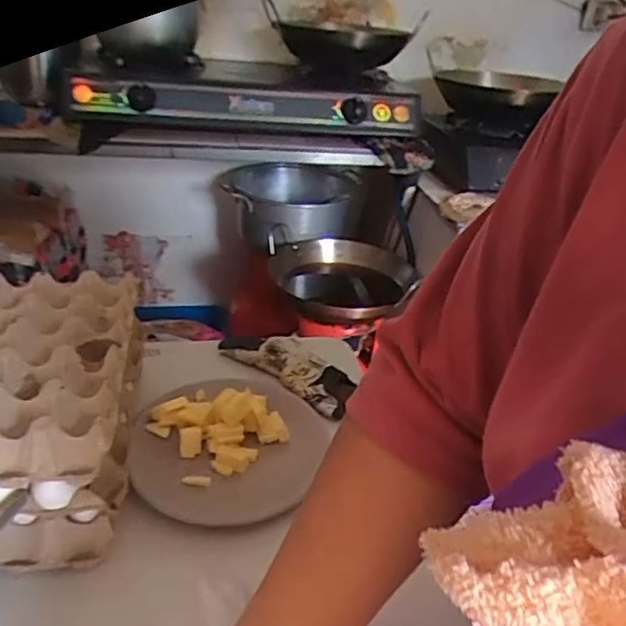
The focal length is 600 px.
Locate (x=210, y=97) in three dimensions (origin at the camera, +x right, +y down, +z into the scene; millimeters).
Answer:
(-202, -424, 1179)

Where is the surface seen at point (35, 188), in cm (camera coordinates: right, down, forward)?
(-67.7, -30.4, 146.1)

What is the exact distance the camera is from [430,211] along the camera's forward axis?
4.196 ft

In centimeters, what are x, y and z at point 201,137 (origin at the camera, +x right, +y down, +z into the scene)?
(-21.7, -34.0, 116.2)

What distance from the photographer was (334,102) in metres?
1.266

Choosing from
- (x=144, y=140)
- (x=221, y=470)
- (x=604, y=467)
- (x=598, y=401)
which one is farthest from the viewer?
(x=144, y=140)

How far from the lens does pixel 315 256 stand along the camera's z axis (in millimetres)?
1410

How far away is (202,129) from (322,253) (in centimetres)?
40.3

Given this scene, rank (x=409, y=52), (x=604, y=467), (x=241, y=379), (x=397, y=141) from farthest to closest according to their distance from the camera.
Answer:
(x=409, y=52)
(x=397, y=141)
(x=241, y=379)
(x=604, y=467)

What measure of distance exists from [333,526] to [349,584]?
31mm

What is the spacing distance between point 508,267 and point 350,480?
142 millimetres

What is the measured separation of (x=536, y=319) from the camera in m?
0.236

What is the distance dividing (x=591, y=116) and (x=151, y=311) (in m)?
1.667

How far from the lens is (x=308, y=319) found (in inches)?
48.39

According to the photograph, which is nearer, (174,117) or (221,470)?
(221,470)

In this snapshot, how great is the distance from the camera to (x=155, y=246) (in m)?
1.713

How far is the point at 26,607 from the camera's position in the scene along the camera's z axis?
46.3 cm

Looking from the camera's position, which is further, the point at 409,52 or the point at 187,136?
the point at 409,52

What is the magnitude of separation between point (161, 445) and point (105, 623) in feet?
0.631

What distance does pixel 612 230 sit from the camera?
0.205 meters

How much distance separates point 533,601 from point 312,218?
52.40 inches

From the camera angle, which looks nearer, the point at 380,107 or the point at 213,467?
the point at 213,467

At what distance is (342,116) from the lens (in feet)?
4.195
